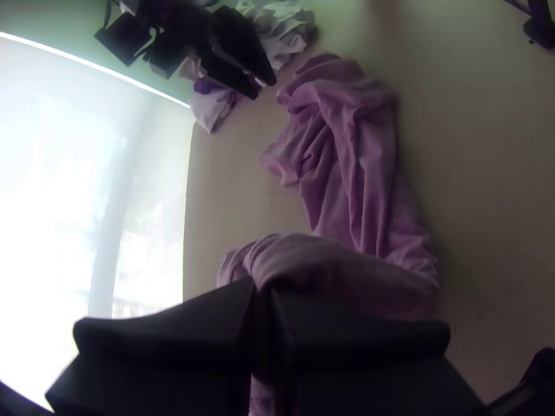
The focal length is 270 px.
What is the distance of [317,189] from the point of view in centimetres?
30.3

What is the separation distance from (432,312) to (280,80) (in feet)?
1.544

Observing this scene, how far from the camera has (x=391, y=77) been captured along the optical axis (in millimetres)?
280

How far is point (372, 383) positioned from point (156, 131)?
3.436 feet

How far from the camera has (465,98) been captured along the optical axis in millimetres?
200

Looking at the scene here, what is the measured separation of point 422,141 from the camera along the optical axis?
0.233 meters

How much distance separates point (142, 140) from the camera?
0.842 m

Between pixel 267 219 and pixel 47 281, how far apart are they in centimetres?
53.4

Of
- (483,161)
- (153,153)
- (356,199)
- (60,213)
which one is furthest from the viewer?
(153,153)

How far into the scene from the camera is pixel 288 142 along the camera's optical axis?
13.29 inches

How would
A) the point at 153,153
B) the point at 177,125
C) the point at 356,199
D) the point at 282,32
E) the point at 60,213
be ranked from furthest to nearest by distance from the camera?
the point at 177,125, the point at 153,153, the point at 60,213, the point at 282,32, the point at 356,199

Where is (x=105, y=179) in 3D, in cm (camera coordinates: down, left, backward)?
(-8.7, 50.8, -67.1)

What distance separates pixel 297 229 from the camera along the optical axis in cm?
33.2

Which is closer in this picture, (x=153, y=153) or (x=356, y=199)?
(x=356, y=199)

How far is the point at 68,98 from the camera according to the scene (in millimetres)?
682

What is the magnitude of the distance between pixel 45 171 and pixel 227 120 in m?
0.542

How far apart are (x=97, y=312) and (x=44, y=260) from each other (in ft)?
0.601

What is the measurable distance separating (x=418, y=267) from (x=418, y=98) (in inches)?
7.13

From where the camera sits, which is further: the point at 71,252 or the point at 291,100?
the point at 71,252

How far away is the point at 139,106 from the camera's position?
3.001 ft

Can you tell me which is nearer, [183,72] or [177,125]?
[183,72]

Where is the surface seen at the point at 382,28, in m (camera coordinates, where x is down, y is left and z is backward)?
(-0.269, -0.163, -0.311)

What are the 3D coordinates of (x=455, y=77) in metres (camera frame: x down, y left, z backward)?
(-0.139, -0.193, -0.211)
